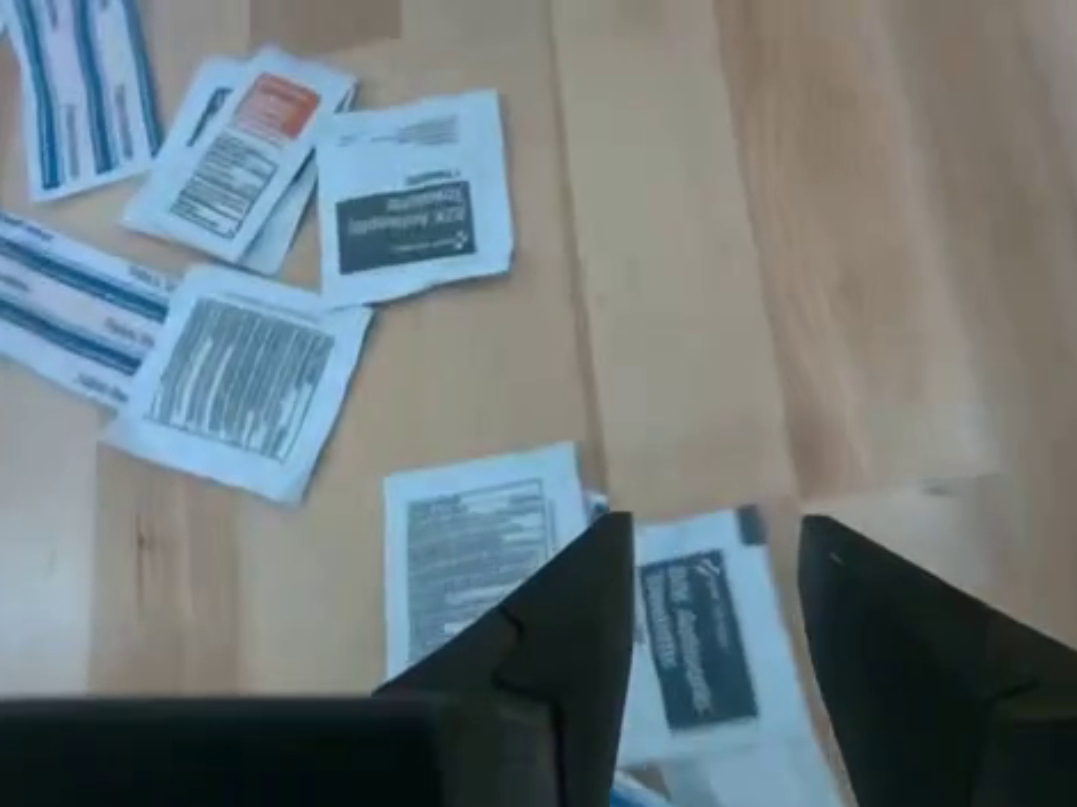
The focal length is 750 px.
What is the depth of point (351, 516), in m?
0.178
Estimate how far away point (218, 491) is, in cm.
18.3
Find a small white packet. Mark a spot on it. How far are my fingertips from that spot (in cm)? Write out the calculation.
Where the fingertips would meet: pixel (720, 539), depth ≈ 10.9 cm
Small white packet: pixel (230, 413), depth ≈ 18.6 cm
Ahead = object depth − fingertip depth = 18.6 − 10.9 = 7.7 cm
Right of the fingertips ≈ -11.6 cm
Down from the fingertips ≈ -1.8 cm
Straight-line distance = √(ahead² + right² + down²) = √(7.7² + (-11.6)² + (-1.8)²) = 14.0 cm
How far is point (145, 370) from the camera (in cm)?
19.0
